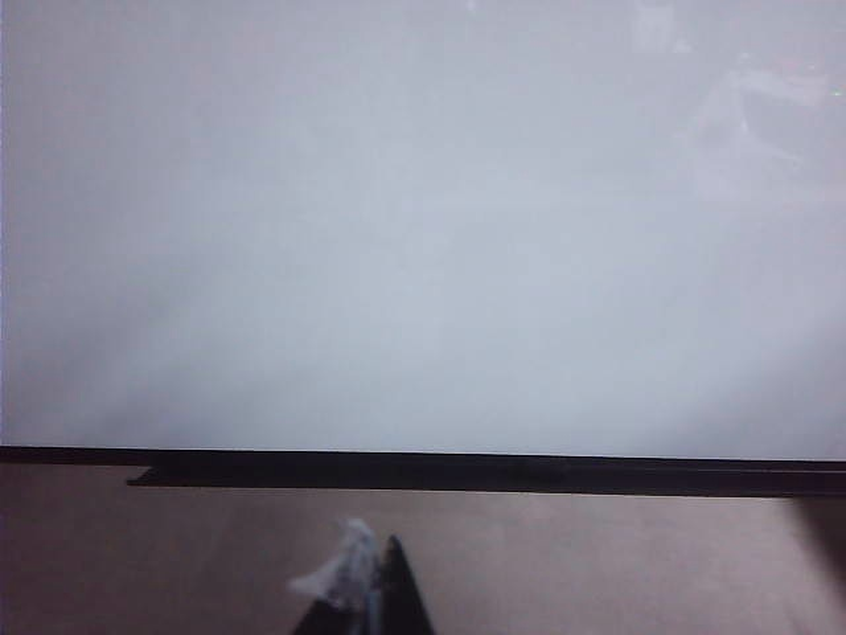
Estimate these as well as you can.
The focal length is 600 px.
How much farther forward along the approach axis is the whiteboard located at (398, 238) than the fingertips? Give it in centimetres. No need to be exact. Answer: about 33 centimetres
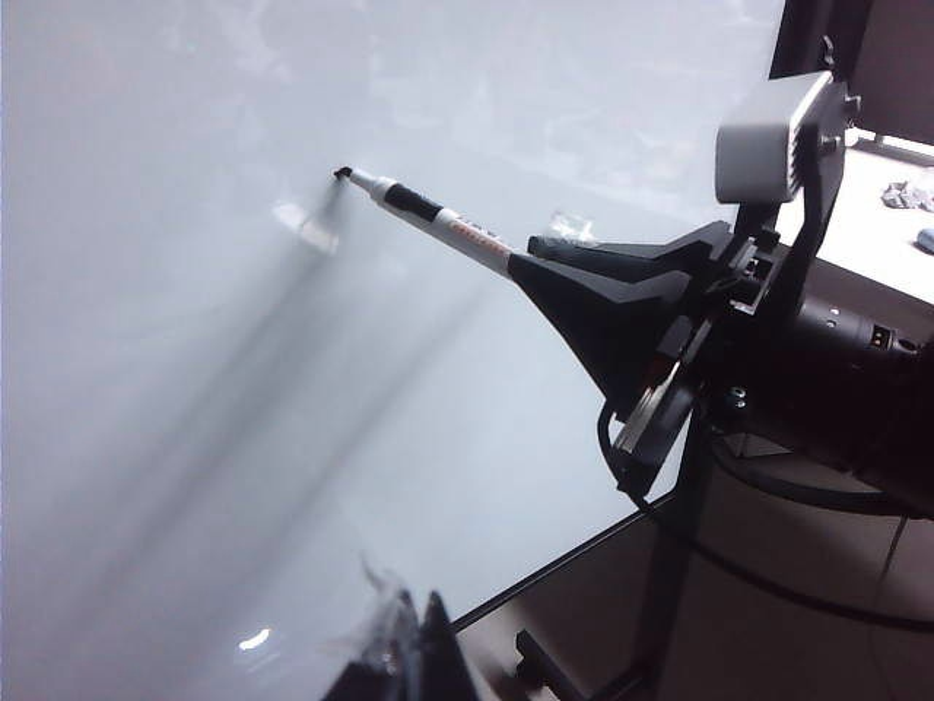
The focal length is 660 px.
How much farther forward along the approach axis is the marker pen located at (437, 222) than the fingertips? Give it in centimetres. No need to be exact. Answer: about 23 centimetres
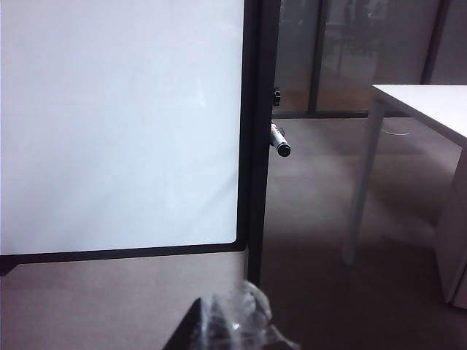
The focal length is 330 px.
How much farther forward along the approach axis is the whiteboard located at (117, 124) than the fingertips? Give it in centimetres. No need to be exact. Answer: about 31 centimetres
